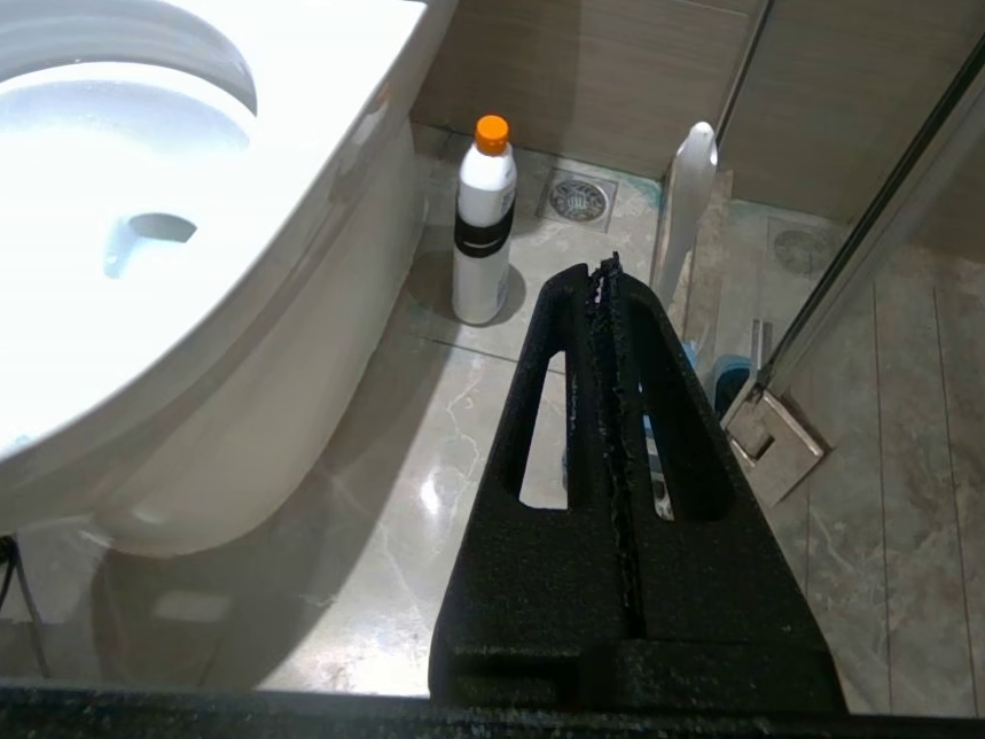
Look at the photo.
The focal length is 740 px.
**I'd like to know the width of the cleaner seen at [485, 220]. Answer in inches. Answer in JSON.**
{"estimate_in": 2.5}

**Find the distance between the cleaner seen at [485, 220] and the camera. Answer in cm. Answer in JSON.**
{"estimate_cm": 76.9}

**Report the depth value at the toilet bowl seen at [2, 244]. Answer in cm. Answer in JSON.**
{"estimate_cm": 57.7}

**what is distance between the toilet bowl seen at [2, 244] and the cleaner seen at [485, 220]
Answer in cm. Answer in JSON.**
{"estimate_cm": 42.0}

